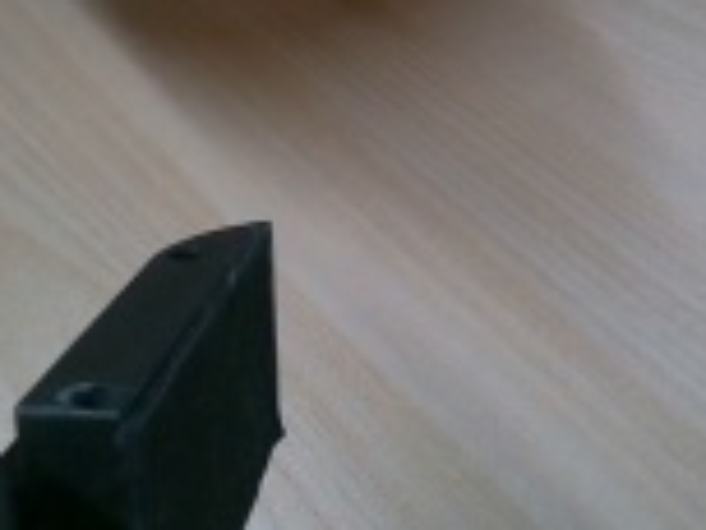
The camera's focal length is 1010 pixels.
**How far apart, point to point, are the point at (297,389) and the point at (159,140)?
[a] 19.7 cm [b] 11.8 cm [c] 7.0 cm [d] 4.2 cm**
c

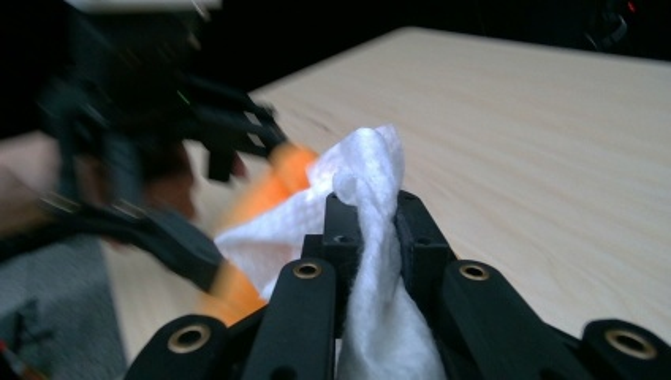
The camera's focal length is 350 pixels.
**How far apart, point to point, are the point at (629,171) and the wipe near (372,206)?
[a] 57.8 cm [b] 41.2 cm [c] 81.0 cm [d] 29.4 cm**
d

